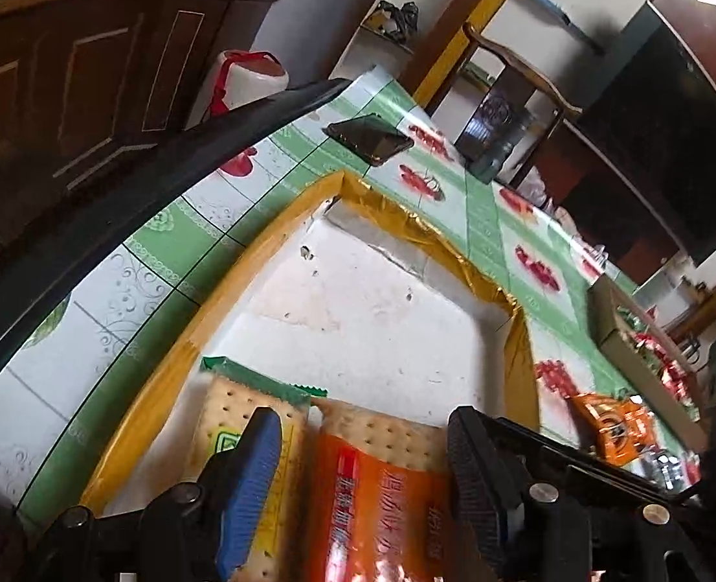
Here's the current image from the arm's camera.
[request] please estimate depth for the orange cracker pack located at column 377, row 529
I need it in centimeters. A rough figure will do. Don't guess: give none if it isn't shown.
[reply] 13 cm
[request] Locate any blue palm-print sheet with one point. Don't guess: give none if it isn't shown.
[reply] none
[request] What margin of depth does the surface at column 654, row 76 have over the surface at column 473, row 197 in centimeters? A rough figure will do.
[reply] 56 cm
